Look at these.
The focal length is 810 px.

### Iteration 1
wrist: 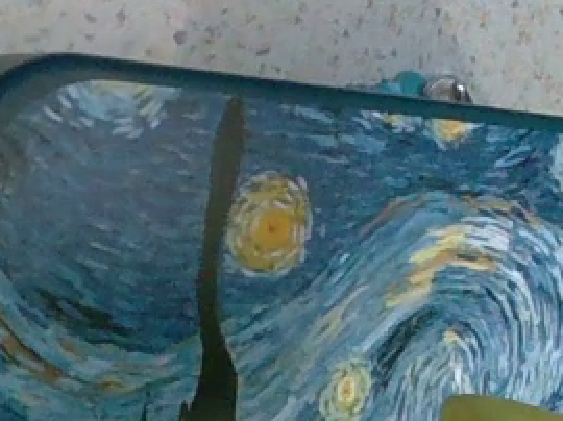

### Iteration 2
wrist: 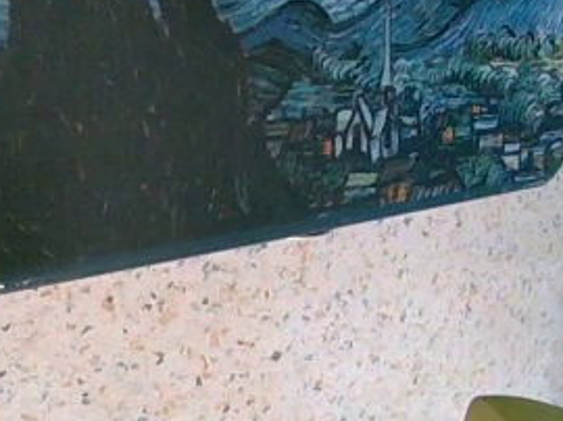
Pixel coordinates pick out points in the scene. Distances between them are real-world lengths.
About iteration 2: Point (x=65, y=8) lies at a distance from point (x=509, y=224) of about 271 mm.
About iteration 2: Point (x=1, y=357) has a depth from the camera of 185 mm.
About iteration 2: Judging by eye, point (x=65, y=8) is 100 mm from the camera.
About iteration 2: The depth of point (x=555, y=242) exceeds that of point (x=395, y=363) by 71 mm.
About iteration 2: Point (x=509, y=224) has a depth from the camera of 343 mm.
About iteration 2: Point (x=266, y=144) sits 130 mm from the camera.
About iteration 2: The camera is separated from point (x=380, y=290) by 288 mm.
